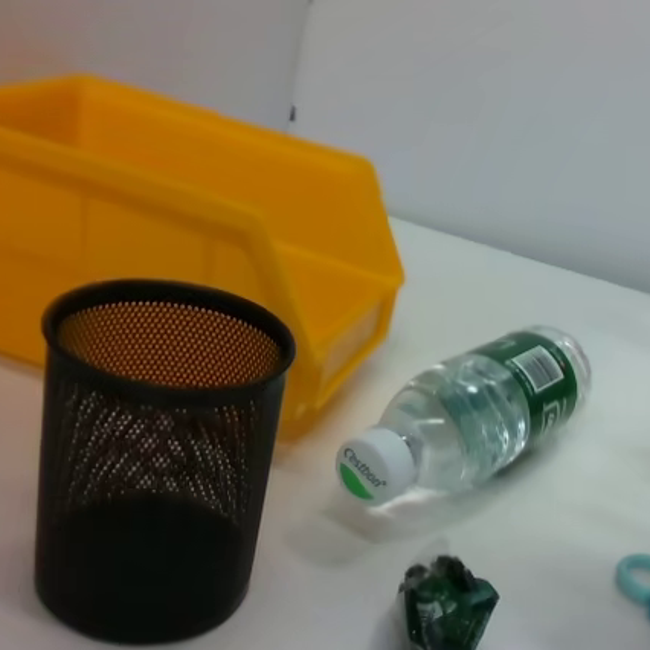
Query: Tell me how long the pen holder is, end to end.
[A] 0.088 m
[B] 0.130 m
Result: B
